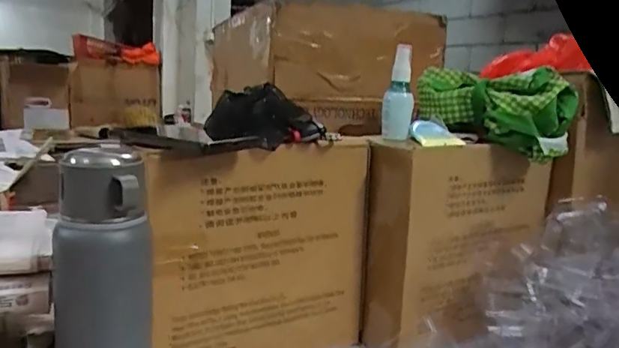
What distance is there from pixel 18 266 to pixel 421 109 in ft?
1.86

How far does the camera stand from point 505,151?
0.69m

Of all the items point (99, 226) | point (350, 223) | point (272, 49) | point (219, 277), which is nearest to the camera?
point (99, 226)

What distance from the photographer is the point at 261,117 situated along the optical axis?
22.39 inches

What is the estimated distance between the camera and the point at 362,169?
25.97 inches

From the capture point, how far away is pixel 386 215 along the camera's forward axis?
0.68 meters

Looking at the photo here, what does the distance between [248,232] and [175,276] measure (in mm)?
95

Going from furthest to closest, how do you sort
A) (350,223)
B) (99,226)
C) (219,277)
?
(350,223)
(219,277)
(99,226)

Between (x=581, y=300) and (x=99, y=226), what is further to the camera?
(x=581, y=300)

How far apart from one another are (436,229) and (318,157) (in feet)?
0.59

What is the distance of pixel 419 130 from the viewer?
729 mm

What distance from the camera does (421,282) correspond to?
659mm

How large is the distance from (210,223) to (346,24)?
418 mm

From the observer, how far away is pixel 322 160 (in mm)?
629

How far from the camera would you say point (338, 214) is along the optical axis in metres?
0.65

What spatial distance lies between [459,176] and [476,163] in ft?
0.10

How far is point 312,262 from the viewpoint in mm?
649

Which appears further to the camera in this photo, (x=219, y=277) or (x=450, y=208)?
(x=450, y=208)

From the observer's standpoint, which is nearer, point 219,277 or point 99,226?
point 99,226

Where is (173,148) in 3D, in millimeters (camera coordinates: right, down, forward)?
(-139, -26, 538)

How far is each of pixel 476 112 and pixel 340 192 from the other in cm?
23.0

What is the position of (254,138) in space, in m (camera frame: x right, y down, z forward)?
(-0.058, -0.037, 0.551)

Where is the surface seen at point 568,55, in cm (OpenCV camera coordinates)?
(39.6, -18.2, 80.6)
